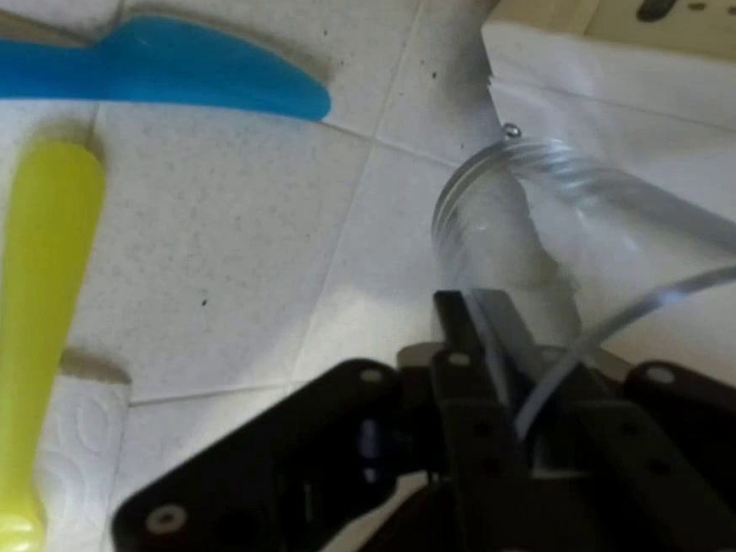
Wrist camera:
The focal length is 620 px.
- Check if the microwave at column 571, row 56 is closer to camera than the blue knife at column 190, row 68. Answer yes or no.
- No
- What's the depth to the yellow-green spoon at column 36, row 285, in centimetres? A rough figure will do.
- I'd estimate 16 centimeters.
- Tell me how much more distant the point at column 423, row 8 is than the point at column 612, row 385. Use centimetres. A rough figure will do.
- Looks like 11 centimeters.
- I want to know how far the blue knife at column 190, row 68 is from the microwave at column 571, row 56. Use centimetres. A rough figure will do.
- Best guess: 13 centimeters.
- Work out how far the point at column 583, row 63 is from the camera's viewpoint. Use centimetres. A rough figure will do.
- Looks like 22 centimeters.
- Measure the straight-line distance from the yellow-green spoon at column 36, row 285 to the point at column 583, row 63. Use centimetres. A rough figure will do.
- It comes to 19 centimeters.
- how far is the point at column 511, row 328 from the point at column 113, row 209 in real life
Use centimetres. A rough figure will do.
- Roughly 11 centimeters.
- How far into the scene is the point at column 376, row 249, counting from the camera, in centimetres? A rough figure will do.
- That's 27 centimeters.
